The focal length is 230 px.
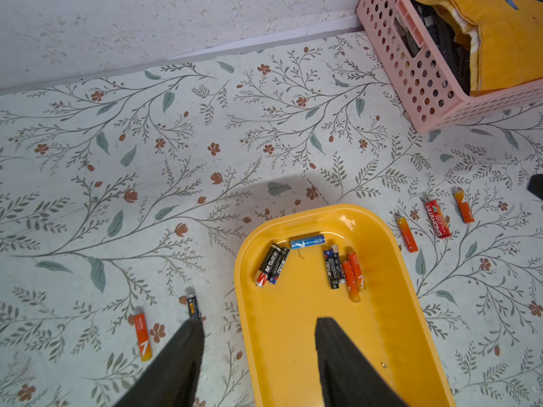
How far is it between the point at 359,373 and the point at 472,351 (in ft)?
1.04

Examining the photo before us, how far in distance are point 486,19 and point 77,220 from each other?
1.717 ft

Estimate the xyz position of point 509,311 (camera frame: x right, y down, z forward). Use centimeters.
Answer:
(29.0, 12.3, 28.8)

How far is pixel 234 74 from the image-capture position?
331 millimetres

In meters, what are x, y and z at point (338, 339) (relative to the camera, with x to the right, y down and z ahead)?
(0.021, 0.041, 0.074)

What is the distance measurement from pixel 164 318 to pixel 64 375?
102 mm

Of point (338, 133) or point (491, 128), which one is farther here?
point (491, 128)

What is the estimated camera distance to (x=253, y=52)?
0.34m

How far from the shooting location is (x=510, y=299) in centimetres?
29.1

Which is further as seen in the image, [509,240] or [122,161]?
[509,240]

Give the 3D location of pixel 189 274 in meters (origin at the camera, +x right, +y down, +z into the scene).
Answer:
(-0.094, 0.076, 0.260)

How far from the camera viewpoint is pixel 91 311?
23.9 cm

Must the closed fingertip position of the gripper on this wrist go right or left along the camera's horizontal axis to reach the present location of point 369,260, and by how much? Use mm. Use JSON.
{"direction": "right", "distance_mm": 115}

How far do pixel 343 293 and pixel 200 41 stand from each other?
1.273 ft

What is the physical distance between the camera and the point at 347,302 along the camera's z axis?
267mm

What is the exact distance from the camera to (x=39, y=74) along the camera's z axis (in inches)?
11.81

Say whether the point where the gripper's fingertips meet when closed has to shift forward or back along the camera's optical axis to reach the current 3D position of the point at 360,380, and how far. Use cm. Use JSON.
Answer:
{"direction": "back", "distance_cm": 3.5}

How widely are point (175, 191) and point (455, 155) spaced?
39.0 centimetres

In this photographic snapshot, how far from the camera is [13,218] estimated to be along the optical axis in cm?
25.1

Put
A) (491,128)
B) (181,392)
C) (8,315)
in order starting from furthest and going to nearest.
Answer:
(491,128)
(8,315)
(181,392)

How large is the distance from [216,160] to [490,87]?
1.121 ft

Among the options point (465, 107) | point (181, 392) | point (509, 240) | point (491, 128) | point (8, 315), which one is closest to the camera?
point (181, 392)

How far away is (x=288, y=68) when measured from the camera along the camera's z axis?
34.3 cm

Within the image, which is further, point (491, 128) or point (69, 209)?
point (491, 128)

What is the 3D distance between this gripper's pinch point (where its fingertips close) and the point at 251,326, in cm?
16.1

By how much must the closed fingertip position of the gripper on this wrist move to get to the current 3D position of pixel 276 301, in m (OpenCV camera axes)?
(0.007, 0.053, 0.162)

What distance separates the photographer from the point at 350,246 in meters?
0.28
